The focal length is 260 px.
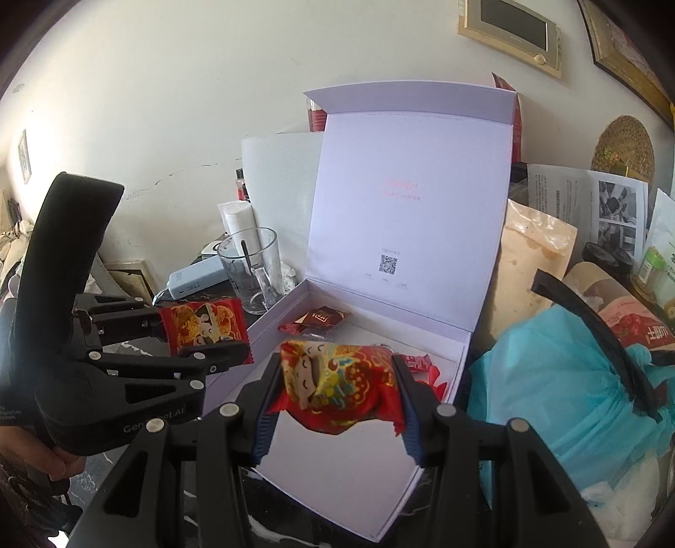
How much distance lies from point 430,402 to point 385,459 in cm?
17.6

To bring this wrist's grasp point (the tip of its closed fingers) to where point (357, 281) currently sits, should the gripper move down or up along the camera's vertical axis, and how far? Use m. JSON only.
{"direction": "up", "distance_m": 0.049}

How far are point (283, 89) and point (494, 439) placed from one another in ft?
1.983

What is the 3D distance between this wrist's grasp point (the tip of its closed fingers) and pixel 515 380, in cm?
11.6

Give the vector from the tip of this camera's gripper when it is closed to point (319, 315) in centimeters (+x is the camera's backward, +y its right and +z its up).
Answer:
(-18.7, -2.1, 0.7)

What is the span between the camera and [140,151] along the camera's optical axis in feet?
1.750

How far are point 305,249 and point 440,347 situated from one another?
22.1cm

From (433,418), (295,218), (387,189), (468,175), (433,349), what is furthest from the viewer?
(295,218)

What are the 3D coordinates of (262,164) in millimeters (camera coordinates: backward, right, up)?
(-352, -112, 196)

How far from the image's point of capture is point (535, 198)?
289 mm

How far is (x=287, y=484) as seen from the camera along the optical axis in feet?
0.631

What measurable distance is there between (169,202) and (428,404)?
0.819m

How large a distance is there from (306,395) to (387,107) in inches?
11.41

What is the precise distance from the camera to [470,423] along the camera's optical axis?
0.066 m

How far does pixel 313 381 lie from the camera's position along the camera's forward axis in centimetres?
9.5

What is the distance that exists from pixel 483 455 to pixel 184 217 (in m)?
0.811

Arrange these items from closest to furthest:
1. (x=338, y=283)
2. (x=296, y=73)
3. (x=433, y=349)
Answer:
(x=433, y=349), (x=338, y=283), (x=296, y=73)

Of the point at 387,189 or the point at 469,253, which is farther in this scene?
the point at 387,189

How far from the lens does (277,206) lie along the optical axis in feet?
1.198

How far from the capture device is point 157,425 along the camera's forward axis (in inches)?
2.39

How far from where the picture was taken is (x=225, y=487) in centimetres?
4.4

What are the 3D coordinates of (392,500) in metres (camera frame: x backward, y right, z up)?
(-0.173, 0.051, -0.186)

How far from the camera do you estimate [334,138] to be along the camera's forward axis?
282 mm

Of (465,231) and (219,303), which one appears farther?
(465,231)

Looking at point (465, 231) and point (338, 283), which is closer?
point (465, 231)

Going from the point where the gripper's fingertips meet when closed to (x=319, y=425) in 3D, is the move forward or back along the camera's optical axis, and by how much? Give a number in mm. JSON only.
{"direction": "back", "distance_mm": 41}

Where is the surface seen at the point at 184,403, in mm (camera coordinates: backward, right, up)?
(-90, -65, -48)
